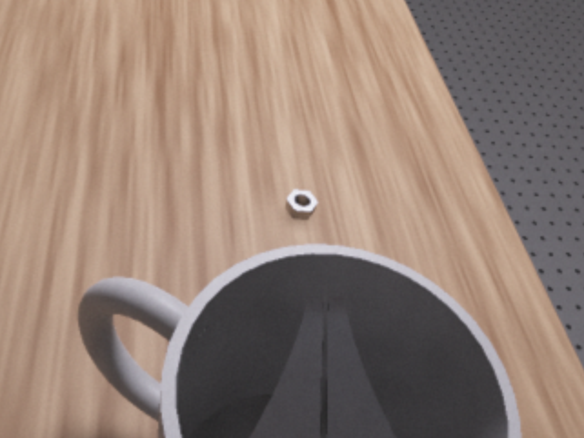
For this image, determine the depth of the mug located at column 250, row 349. Answer: 0.192 m
For this image, determine the depth of the nut located at column 299, row 209. Answer: 0.285 m
For this image, determine the depth of the point at column 155, row 124. Answer: 0.315 m
For this image, determine the depth of the point at column 262, row 89. Answer: 0.353 m
